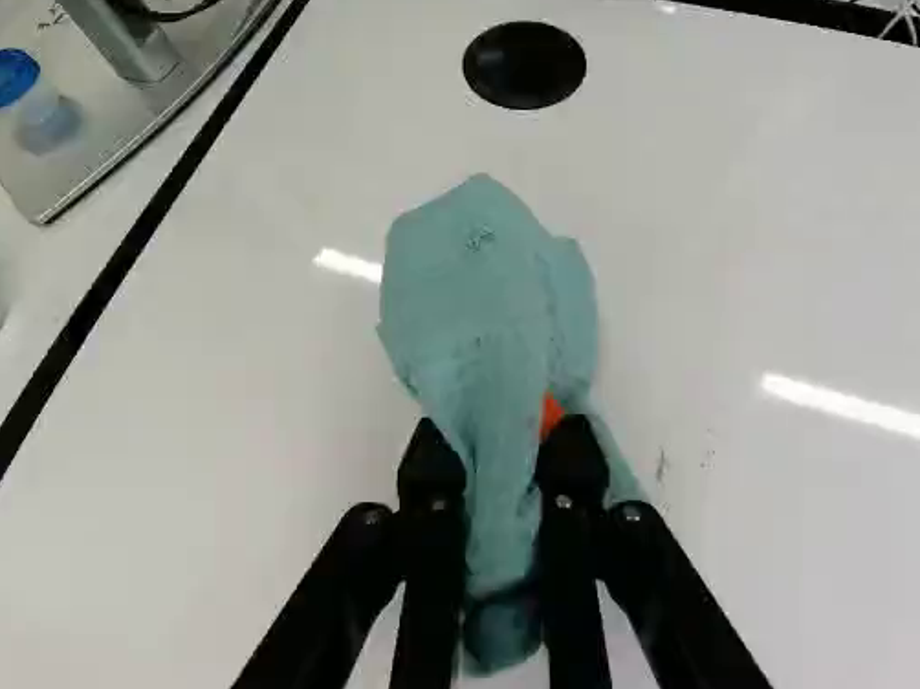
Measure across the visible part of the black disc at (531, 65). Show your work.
Actual size ≈ 8.4 cm
Opposite edges: (464, 65), (585, 65)
Size in pixels = 585 − 464 = 121 px
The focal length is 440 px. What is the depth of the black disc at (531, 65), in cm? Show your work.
Distance from the camera = focal length × actual size / size in pixels = 440 × 8.4 / 121 = 30.5 cm
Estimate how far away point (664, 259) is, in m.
0.244
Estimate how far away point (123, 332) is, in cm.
23.1
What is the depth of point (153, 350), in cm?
22.5
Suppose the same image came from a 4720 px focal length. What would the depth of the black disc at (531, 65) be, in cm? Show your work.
Distance from the camera = focal length × actual size / size in pixels = 4720 × 8.4 / 121 = 327.7 cm
